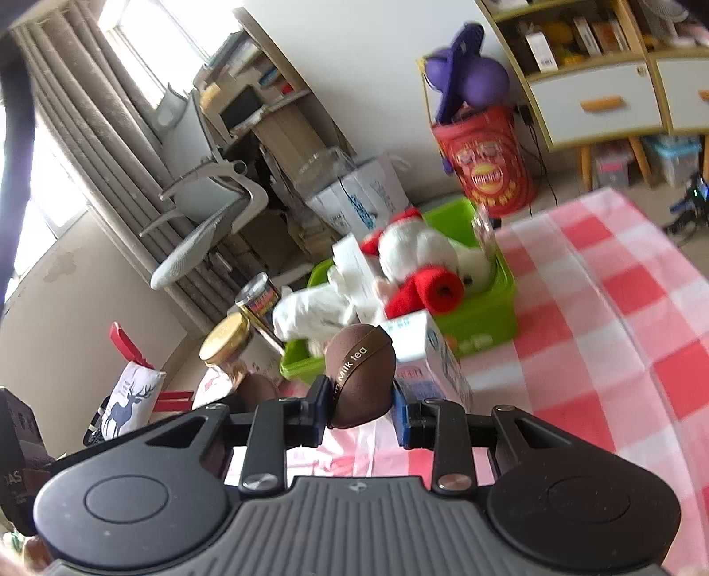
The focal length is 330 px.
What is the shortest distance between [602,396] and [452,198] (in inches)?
45.27

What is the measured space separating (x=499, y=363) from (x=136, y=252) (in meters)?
1.608

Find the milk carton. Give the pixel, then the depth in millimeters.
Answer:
(425, 354), 192 millimeters

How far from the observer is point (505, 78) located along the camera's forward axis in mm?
677

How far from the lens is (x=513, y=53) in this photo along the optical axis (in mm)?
566

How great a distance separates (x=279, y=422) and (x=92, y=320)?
1776 millimetres

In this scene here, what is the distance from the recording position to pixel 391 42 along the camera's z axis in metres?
0.858

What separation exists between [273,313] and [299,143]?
44.54 inches

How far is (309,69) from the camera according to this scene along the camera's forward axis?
1069mm

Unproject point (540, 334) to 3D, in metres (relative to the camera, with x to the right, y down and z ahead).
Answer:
(0.165, 0.023, 0.264)

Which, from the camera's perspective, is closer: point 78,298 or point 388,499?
point 388,499

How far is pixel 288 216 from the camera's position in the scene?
1.424m

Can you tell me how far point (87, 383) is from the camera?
1208 millimetres

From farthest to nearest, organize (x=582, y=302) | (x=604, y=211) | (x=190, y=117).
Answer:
(x=190, y=117), (x=604, y=211), (x=582, y=302)

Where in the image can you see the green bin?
(483,314)

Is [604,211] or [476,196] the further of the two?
[476,196]

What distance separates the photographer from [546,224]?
0.364m

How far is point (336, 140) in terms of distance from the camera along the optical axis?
52.52 inches

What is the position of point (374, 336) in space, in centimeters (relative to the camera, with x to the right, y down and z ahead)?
(0.7, 1.1, 12.3)
